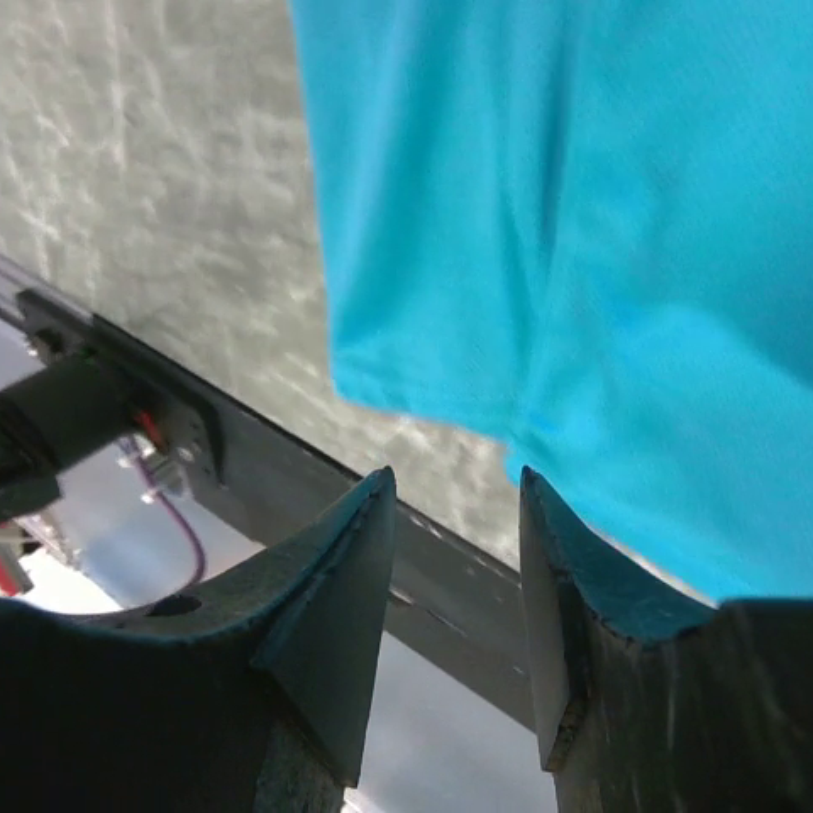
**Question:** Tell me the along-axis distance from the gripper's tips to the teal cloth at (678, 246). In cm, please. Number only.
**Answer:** 5.9

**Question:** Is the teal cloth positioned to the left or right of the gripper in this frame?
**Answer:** right

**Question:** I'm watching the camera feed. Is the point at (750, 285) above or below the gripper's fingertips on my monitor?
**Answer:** above

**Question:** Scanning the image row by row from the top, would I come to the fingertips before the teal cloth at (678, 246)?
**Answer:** no

